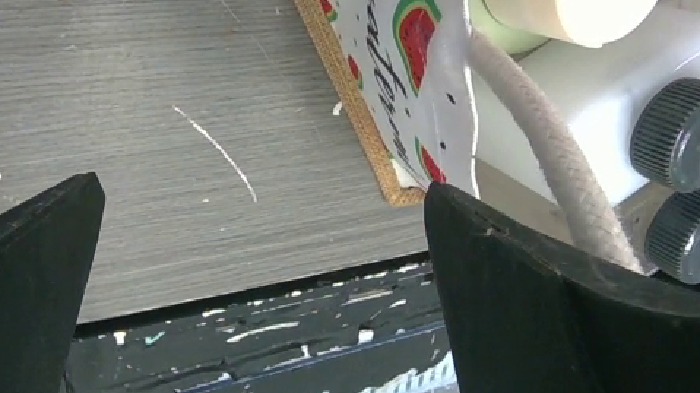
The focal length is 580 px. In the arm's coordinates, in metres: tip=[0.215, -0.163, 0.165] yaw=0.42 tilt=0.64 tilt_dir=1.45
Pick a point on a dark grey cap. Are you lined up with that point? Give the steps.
Dark grey cap: pixel (684, 138)
Spot straight below the gripper: (153, 59)
Offset right in the image ≈ 0.128 m
Offset up in the image ≈ 0.006 m (as if seen from straight overhead; perspective puts the point's pixel below the landing spot)
Image right, in the arm's axes = (cos(yaw), sin(yaw)) = (cos(0.42), sin(0.42)) = (0.913, 0.408)
Image up, in the arm's axes = (-sin(yaw), cos(yaw)) = (-0.408, 0.913)
Move = offset right × image right + offset up × image up = 0.128 × (0.913, 0.408) + 0.006 × (-0.408, 0.913) = (0.114, 0.058) m
New position = tip + move = (0.215, -0.163) + (0.114, 0.058) = (0.329, -0.105) m
Distance to move = √(0.114² + 0.058²) = 0.128 m
Lined up (within 0.02 m)? 0.128 ≥ 0.02, so no
